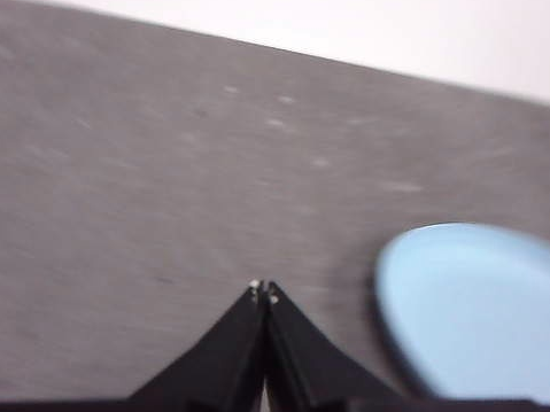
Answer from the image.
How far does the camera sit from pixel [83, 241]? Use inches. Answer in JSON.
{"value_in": 12.3}

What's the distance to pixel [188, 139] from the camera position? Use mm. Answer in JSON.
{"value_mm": 455}

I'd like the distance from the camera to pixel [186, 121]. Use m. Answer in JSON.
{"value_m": 0.485}

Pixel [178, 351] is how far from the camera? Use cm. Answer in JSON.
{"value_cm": 26.3}

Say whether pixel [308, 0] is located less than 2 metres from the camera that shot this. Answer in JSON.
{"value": true}

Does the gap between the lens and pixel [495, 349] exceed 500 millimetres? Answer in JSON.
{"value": false}

